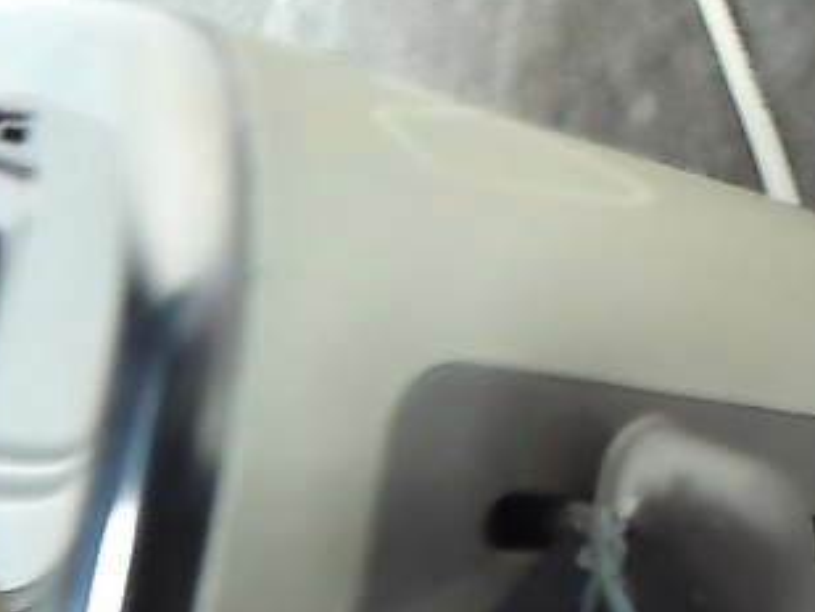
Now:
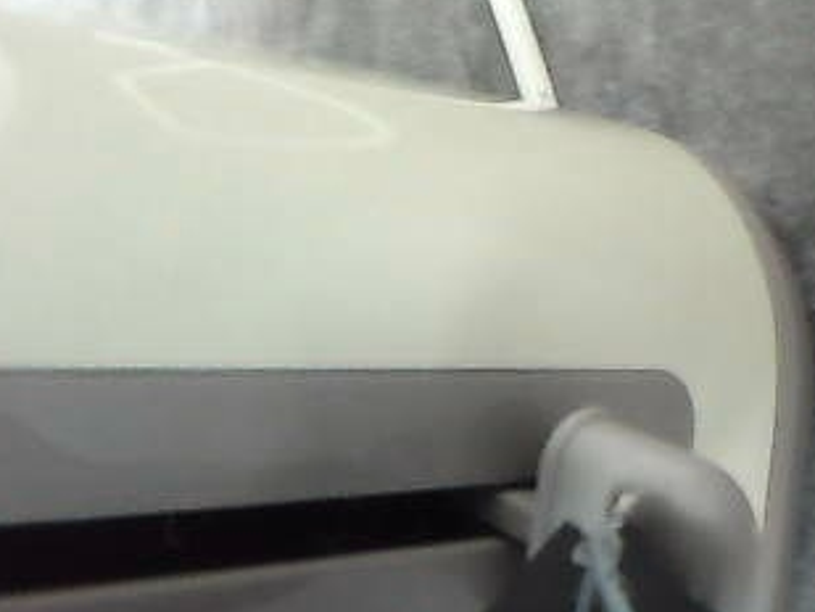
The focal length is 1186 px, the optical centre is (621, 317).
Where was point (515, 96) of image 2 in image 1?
[769, 198]
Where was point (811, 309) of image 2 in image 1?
out of view
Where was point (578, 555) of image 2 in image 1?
on the gripper
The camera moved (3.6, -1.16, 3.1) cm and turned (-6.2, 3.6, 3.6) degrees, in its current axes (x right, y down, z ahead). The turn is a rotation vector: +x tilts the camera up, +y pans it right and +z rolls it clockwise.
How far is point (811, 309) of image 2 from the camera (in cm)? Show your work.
In image 1: out of view, so can't triangulate
Depth by eye ~ 20.0 cm
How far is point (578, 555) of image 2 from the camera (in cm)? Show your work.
In image 1: it moves with the camera, so can't triangulate
Depth by eye ~ 11.9 cm
